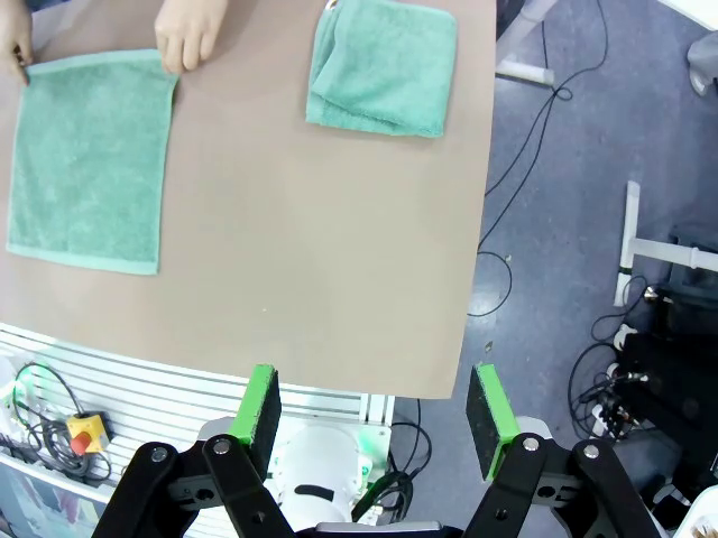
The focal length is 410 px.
As far as I can tell, the spot at pixel (461, 494) is 1.58 m from the camera.
Seen from the camera, the spot at pixel (423, 395) lies at a depth of 0.56 m.
From the lens, the spot at pixel (506, 363) is about 1.48 m away.
In camera coordinates, the spot at pixel (619, 100) has a depth of 1.30 m.
The camera is separated from the spot at pixel (84, 102) by 0.49 m.
The direct distance between the spot at pixel (619, 100) and the spot at pixel (461, 494) works out to 1.80 m.
From the lens, the spot at pixel (634, 448) is about 1.56 m away.
